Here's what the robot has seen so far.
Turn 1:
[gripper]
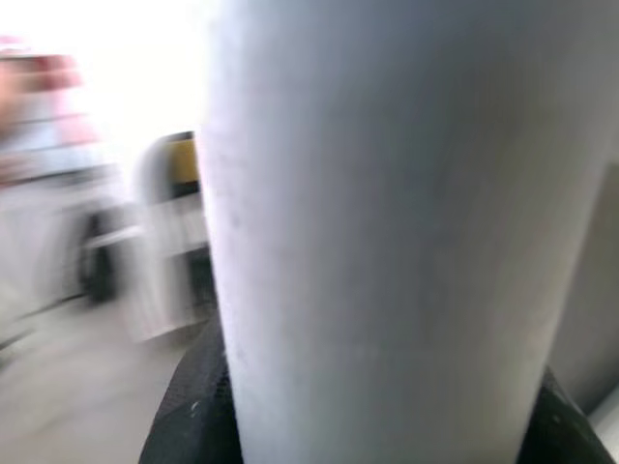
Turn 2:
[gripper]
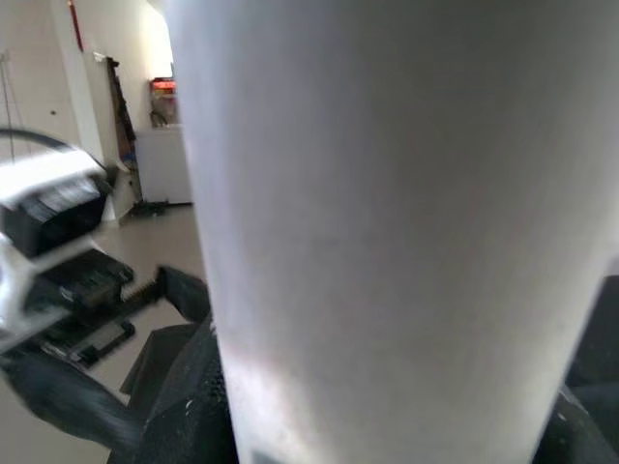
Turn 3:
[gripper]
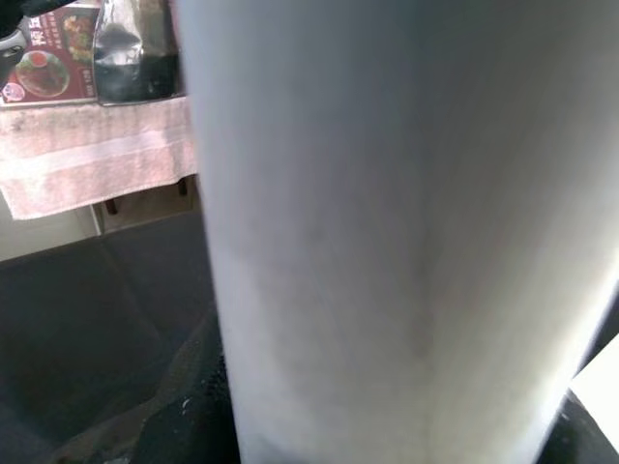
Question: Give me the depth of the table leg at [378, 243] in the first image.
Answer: 48 millimetres or so.

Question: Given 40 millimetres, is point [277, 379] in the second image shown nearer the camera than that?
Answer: No.

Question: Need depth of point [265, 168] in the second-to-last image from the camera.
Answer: Maybe 50 millimetres.

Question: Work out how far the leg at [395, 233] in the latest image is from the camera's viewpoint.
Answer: About 47 millimetres from the camera.

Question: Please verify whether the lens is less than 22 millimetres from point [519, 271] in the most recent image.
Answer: No.

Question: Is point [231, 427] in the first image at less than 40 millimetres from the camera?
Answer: No.

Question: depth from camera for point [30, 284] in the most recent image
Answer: The depth is 307 millimetres.

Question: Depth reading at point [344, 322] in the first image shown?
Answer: Close to 53 millimetres.

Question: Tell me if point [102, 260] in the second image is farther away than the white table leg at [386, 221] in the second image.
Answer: Yes.

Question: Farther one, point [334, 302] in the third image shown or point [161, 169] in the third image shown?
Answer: It's point [161, 169] in the third image shown.

